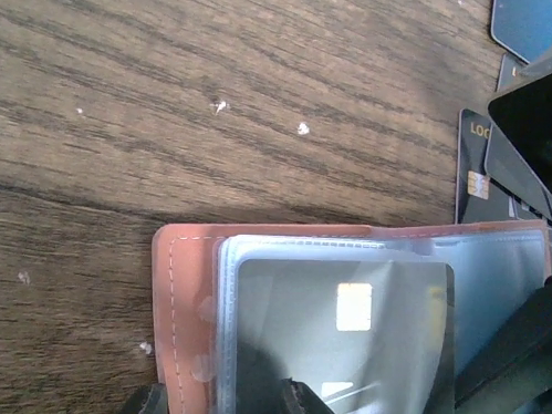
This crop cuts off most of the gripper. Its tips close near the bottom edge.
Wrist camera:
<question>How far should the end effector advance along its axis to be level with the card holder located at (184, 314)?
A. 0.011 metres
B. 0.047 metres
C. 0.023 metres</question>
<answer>A</answer>
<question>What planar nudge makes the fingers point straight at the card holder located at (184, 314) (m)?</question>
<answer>left: 0.009 metres and up: 0.018 metres</answer>
